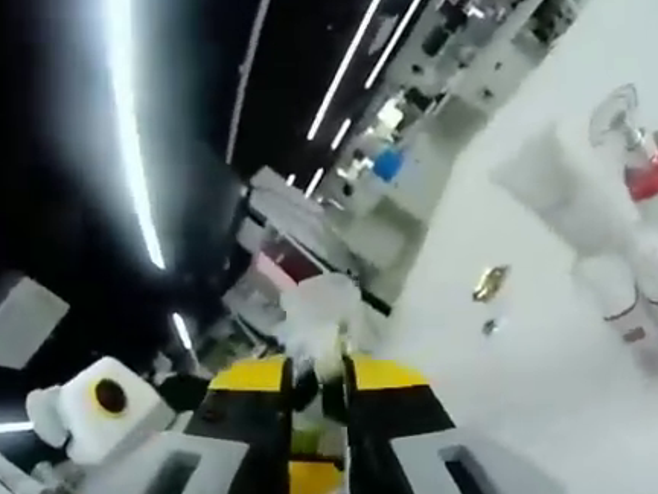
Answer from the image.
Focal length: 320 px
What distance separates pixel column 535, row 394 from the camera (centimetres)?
24 centimetres
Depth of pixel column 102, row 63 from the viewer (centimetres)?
148 centimetres
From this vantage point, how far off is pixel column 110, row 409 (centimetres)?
14 centimetres
